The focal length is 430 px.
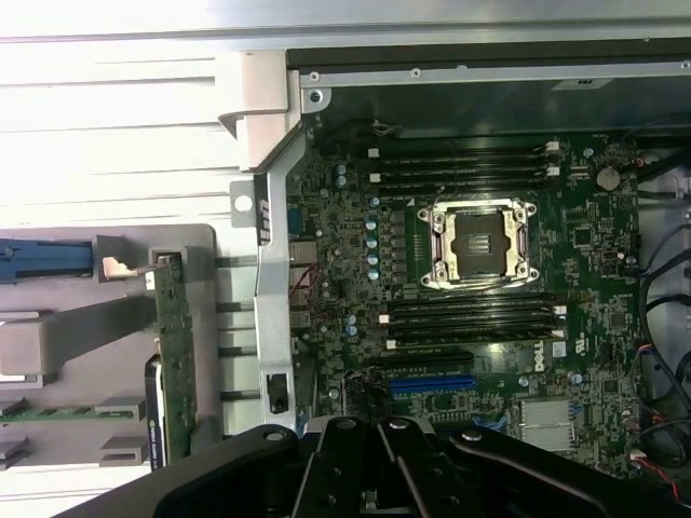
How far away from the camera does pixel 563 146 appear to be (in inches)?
14.19

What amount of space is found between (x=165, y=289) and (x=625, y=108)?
0.35m

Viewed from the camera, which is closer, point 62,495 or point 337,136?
point 337,136

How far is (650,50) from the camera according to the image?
21.0cm

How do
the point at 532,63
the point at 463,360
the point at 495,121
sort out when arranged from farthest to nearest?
the point at 463,360 → the point at 495,121 → the point at 532,63

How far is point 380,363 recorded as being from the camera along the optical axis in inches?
14.19

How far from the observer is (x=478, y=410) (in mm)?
366

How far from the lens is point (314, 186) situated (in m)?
0.35

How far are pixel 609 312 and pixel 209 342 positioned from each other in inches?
13.80

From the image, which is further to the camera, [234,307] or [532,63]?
[234,307]

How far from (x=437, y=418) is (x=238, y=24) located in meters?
0.38

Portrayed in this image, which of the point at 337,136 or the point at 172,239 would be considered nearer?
the point at 337,136

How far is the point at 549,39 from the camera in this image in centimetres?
36.7

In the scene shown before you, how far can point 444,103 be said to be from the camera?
0.819ft

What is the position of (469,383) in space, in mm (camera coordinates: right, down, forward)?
(106, 102, 359)

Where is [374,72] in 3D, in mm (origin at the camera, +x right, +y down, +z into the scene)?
(14, -93, 206)

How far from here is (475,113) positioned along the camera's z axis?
28.5 centimetres

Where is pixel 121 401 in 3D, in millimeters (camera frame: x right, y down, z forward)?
(-188, 116, 355)

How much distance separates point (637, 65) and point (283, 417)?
252mm

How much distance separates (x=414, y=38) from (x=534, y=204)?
178 millimetres

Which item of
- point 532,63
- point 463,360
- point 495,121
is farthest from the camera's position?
point 463,360

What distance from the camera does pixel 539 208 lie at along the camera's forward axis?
36.2 cm
